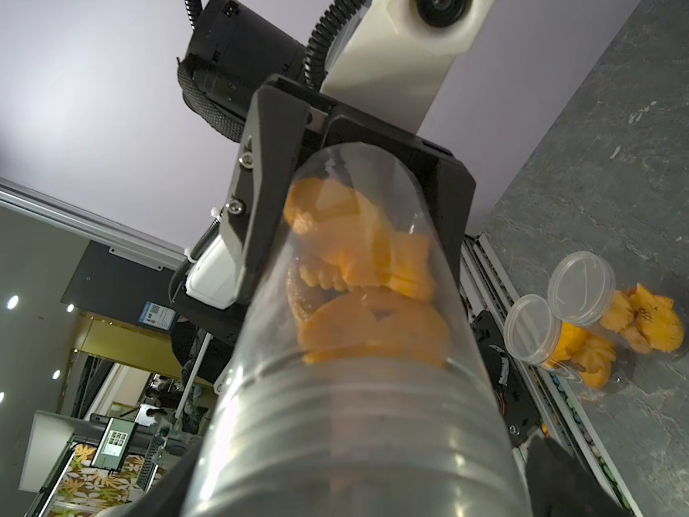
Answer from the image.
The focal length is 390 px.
Q: If something struck the lid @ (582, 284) on its left as seen in the photo, would the lid move toward the middle or the edge of the frame?
A) the edge
B) the middle
A: A
Q: Would turning the camera to the right make the lid drift toward the edge of the frame?
A) no
B) yes
A: A
